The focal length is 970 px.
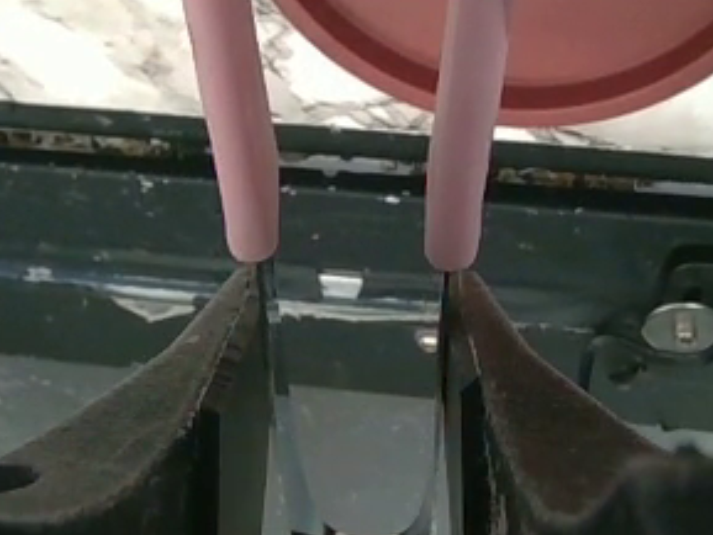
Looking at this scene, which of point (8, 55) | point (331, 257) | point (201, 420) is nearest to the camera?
point (201, 420)

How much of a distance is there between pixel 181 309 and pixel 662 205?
0.192 metres

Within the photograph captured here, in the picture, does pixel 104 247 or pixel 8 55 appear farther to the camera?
pixel 104 247

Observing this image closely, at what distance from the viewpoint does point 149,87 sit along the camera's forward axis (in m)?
0.310

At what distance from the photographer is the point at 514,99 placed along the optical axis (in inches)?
10.43

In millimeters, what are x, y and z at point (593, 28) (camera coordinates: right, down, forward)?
(63, -63, 248)

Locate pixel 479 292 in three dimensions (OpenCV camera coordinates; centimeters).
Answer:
(1.7, 0.3, 13.0)

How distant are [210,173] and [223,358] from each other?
9.54 inches

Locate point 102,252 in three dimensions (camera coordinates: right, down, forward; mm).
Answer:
(-99, -6, 385)

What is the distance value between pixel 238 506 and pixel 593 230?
0.248 m

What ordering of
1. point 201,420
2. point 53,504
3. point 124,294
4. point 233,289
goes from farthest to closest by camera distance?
1. point 124,294
2. point 233,289
3. point 201,420
4. point 53,504

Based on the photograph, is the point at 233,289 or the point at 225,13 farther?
the point at 233,289

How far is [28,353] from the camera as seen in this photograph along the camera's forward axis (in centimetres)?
44.8

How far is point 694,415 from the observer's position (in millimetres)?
400

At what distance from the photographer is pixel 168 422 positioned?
90 mm

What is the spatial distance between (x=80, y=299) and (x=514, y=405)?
1.112 ft

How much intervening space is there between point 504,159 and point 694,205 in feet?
0.217

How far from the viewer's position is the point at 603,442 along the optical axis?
0.269 feet

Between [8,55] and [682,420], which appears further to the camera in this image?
[682,420]

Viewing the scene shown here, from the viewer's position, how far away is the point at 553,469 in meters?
0.075

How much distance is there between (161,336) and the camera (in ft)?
1.361

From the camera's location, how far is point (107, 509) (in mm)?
64

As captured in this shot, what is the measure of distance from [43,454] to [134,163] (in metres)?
0.272
